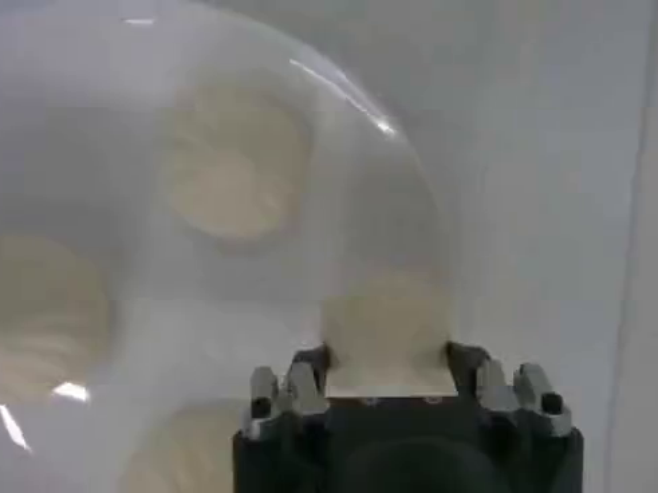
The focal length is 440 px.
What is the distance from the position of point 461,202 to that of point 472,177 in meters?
0.020

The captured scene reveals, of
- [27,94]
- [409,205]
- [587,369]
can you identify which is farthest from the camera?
[587,369]

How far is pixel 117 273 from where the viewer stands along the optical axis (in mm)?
234

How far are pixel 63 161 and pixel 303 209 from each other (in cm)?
12.0

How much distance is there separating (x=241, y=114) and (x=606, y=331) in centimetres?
30.2

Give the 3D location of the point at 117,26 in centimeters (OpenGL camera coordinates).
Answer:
(-10.2, 10.7, -22.2)

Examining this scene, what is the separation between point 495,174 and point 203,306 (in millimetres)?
205

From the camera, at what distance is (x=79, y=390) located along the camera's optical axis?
0.227 meters

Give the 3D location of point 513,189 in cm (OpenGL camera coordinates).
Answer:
(12.9, 4.0, -29.5)

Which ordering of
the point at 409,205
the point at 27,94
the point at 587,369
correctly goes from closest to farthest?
1. the point at 27,94
2. the point at 409,205
3. the point at 587,369

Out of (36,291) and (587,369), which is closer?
(36,291)

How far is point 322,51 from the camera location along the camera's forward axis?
25.8 centimetres

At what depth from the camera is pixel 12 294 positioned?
219 mm

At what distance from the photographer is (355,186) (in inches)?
10.23

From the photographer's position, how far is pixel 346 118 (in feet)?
0.842

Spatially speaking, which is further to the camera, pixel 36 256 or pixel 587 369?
pixel 587 369

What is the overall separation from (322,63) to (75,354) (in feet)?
0.655

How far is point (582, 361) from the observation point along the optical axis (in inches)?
12.17

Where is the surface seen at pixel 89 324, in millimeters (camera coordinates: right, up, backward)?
(-119, -39, -228)

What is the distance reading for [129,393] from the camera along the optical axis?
0.232 meters

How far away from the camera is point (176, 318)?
0.786 feet

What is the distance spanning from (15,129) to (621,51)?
0.400m

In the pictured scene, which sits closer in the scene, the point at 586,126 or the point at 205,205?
the point at 205,205
